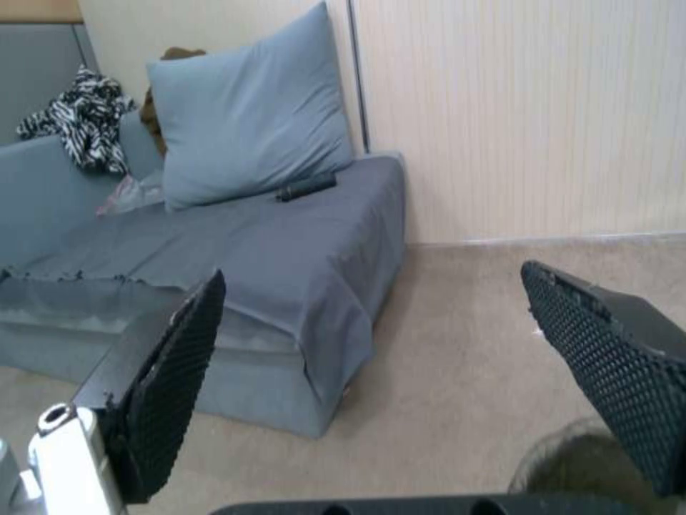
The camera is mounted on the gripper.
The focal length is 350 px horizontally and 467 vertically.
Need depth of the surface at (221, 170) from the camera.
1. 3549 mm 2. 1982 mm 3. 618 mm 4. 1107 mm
4

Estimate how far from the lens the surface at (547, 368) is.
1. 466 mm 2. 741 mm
2

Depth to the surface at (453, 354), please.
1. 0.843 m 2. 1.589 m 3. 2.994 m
1

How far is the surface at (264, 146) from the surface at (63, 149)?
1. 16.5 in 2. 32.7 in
2

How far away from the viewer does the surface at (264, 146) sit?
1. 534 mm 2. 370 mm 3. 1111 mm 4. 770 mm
3

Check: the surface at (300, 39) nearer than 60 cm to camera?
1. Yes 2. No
2

